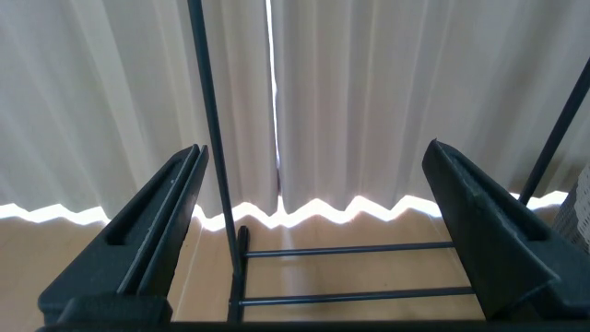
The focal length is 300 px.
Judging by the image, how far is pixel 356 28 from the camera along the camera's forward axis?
759mm

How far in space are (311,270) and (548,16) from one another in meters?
0.922

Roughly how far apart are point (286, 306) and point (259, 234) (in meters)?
0.276

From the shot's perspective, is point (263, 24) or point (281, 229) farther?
point (281, 229)

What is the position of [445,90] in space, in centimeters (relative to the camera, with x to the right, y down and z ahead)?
(44.4, -21.1, 86.6)

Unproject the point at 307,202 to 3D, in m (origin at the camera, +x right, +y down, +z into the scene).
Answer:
(0.058, 0.140, 1.109)

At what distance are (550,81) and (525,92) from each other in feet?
0.223

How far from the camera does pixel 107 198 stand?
3.653 ft

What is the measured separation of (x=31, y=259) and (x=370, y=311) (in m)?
1.118

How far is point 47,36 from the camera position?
31.09 inches

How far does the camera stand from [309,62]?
2.713 ft

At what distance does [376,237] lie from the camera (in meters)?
1.024

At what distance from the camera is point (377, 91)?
876 millimetres

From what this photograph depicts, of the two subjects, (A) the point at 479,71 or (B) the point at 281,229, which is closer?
(A) the point at 479,71

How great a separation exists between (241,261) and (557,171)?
109.8 cm

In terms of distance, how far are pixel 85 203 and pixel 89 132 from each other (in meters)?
0.343

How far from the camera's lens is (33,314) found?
856 millimetres

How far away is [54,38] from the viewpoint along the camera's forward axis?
0.795 m

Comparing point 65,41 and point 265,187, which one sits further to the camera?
point 265,187

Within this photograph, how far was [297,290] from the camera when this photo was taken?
882 millimetres

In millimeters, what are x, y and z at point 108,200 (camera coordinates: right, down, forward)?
(-681, 136, 1119)
